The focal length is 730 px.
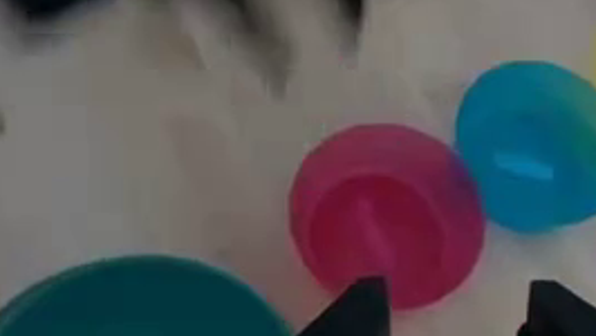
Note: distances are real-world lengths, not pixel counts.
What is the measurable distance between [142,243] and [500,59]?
0.288m

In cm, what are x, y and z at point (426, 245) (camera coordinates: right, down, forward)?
(8.3, 5.0, 46.0)

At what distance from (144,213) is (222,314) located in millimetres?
125

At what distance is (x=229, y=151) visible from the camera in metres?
0.484

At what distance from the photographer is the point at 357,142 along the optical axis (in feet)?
1.498

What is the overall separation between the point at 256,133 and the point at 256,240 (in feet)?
0.247

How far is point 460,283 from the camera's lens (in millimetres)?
425

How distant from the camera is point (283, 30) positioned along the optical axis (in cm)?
52.6

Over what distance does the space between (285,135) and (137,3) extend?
14.2 cm

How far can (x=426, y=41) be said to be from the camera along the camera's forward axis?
1.753ft

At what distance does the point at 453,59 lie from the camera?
0.530m

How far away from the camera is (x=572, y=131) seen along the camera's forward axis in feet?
1.594

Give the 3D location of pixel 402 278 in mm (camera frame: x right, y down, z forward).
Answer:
(66, 70, 451)

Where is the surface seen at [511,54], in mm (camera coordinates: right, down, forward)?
(162, -85, 537)

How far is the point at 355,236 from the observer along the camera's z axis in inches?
18.22

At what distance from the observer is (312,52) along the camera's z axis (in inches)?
20.52

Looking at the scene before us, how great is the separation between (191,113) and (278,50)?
0.078m

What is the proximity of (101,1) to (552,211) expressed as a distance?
0.346m
